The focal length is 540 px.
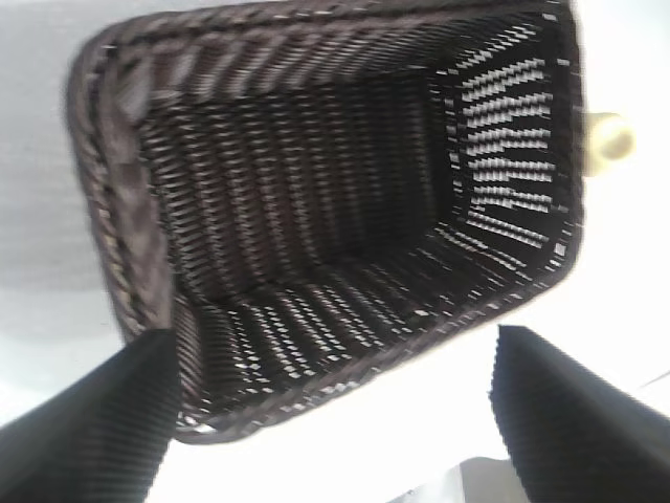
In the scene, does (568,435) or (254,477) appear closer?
(568,435)

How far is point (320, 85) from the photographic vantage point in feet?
1.044

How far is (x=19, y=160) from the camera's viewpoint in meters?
0.280

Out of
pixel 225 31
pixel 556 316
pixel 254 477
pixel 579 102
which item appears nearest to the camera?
pixel 225 31

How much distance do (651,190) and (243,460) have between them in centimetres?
49.8

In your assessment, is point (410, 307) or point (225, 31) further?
point (410, 307)

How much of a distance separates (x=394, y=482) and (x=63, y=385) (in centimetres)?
27.9

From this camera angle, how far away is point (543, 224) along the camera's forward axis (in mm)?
307

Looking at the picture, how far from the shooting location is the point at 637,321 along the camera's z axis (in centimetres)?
60.5

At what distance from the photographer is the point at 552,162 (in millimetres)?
293

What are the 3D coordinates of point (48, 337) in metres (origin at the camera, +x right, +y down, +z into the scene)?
(-0.160, 0.058, 0.301)

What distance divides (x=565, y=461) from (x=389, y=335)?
0.183 metres

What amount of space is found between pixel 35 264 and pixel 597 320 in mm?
528

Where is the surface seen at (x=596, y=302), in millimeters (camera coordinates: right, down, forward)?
(278, 71, 559)

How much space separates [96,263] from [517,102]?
0.259 metres

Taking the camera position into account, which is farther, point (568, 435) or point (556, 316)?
point (556, 316)

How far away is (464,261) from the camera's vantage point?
33.3cm

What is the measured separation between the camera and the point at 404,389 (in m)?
0.444

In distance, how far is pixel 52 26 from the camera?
0.847 ft

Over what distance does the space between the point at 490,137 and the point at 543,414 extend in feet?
0.848

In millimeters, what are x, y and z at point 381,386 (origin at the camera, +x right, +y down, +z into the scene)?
(39, 123, 431)

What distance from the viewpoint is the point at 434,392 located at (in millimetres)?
461

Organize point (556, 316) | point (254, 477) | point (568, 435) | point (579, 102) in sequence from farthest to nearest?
point (556, 316), point (254, 477), point (579, 102), point (568, 435)
